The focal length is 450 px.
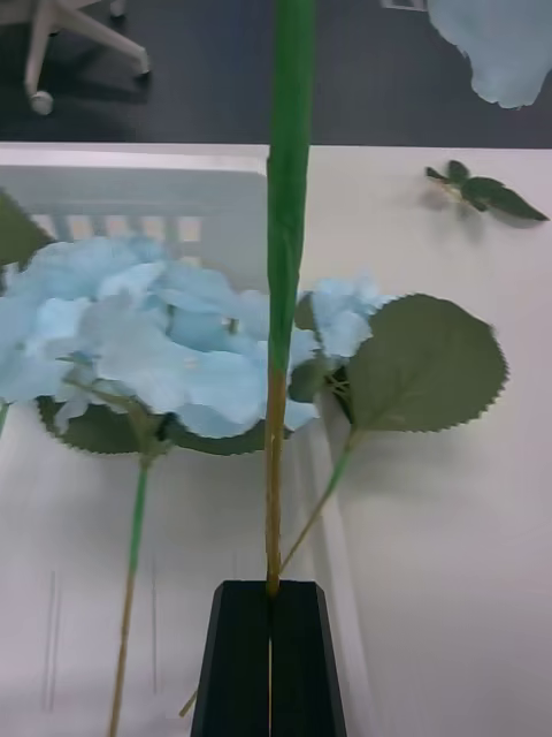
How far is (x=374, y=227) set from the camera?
0.455 metres

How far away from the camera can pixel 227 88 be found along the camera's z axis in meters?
1.670

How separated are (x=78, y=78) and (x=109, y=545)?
180.5cm

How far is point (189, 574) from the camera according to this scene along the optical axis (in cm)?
29.1

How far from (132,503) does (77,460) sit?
1.93 inches

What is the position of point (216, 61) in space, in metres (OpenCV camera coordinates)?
(-0.219, -1.190, 1.729)

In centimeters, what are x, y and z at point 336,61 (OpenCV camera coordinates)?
(26.8, -130.6, 189.7)

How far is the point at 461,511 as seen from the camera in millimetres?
341

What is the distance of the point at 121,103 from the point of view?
61.06 inches

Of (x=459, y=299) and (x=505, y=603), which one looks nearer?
(x=505, y=603)

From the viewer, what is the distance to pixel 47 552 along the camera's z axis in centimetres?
28.3

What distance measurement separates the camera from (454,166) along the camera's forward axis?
505 mm

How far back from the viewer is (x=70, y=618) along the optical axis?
270 mm

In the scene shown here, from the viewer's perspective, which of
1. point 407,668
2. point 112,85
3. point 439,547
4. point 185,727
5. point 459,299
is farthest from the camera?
point 112,85

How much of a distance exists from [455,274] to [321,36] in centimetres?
204.3

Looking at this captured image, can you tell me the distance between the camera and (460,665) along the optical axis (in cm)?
29.6

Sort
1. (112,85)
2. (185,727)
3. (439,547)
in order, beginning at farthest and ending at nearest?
1. (112,85)
2. (439,547)
3. (185,727)

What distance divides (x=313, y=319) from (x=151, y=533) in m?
0.176

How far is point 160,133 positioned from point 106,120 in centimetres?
18.3

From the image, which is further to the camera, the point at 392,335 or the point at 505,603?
the point at 505,603

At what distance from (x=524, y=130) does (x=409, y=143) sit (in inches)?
22.05

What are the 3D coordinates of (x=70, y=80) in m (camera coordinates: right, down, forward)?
(-0.708, -1.010, 1.559)
